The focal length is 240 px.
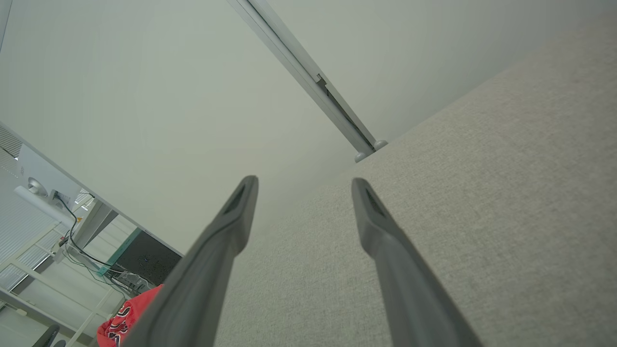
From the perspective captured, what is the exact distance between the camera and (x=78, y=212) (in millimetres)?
1398

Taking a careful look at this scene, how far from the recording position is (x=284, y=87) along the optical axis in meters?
0.64

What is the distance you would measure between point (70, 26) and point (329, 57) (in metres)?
0.73

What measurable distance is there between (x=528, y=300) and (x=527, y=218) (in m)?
0.06

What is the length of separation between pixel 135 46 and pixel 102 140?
0.39m

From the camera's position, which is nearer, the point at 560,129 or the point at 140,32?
the point at 560,129

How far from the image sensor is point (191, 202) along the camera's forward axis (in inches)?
36.26

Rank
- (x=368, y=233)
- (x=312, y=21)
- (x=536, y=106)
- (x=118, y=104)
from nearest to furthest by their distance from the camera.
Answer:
(x=368, y=233), (x=536, y=106), (x=312, y=21), (x=118, y=104)

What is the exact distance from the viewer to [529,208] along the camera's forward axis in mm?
171

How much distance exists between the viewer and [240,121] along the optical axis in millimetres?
708

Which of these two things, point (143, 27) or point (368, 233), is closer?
point (368, 233)

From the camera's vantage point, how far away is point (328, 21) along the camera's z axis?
541mm

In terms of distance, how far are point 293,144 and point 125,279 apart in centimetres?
204.1

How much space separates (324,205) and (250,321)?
7.63 inches

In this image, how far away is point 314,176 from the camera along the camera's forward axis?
2.567 feet

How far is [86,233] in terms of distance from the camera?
1.36 metres

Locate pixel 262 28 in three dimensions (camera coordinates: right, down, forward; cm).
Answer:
(-10.8, -34.8, 57.0)

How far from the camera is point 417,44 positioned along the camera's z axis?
541 mm

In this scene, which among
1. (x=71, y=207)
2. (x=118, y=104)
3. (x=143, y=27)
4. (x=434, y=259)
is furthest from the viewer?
(x=71, y=207)

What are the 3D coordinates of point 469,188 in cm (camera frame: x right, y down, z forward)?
(15.3, 1.7, 21.8)

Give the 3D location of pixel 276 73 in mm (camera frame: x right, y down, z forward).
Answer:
(-80, -258, 621)

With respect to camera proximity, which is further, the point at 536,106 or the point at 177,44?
the point at 177,44

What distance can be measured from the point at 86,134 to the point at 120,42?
39.3cm
